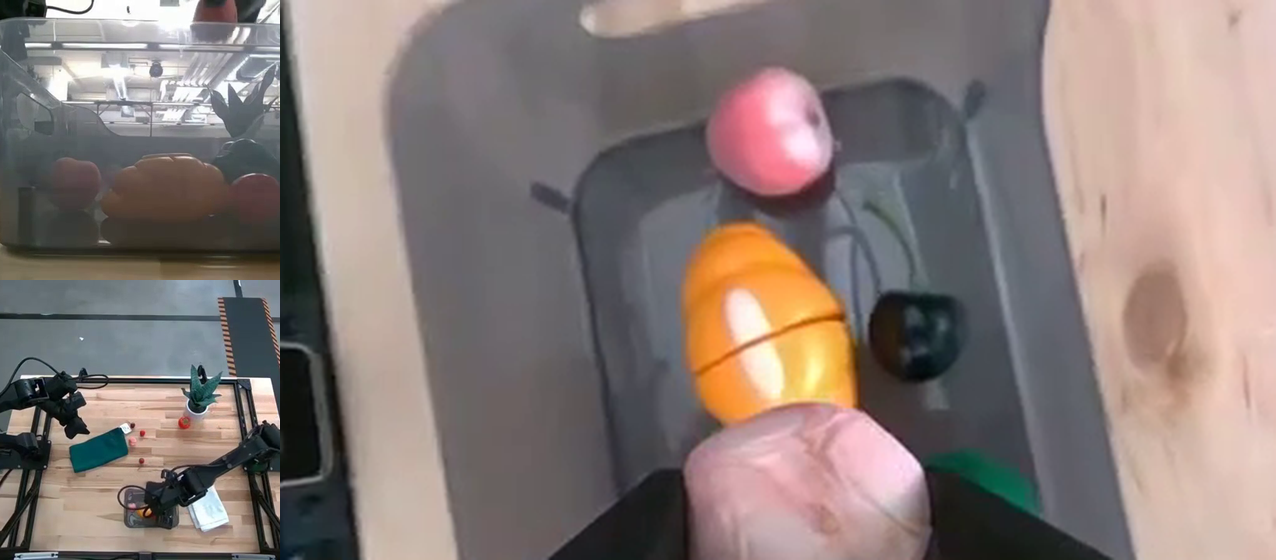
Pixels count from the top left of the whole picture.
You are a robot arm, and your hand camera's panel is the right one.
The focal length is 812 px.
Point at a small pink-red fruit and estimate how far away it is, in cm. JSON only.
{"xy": [772, 132], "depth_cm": 20.8}
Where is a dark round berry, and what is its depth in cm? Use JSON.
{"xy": [919, 335], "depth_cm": 20.8}
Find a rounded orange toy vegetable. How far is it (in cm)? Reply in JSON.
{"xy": [758, 338], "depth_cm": 20.4}
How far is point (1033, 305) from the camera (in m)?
0.23
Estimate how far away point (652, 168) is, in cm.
24.7
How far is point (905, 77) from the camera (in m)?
0.24
